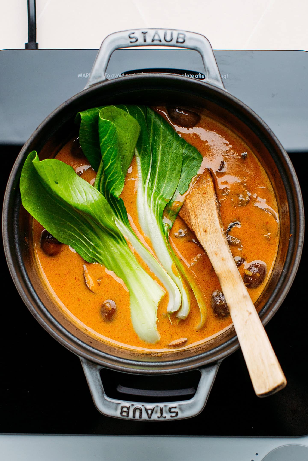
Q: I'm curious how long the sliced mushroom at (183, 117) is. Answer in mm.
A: Maybe 30 mm.
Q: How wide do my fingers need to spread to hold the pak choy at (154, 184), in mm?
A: Probably around 87 mm.
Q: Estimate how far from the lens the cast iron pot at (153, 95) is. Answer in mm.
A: 436 mm, roughly.
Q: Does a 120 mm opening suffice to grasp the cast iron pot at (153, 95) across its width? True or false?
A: False
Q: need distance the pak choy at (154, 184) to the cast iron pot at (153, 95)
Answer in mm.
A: Around 77 mm, point to point.
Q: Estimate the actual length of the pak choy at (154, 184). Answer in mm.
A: Best guess, 206 mm.
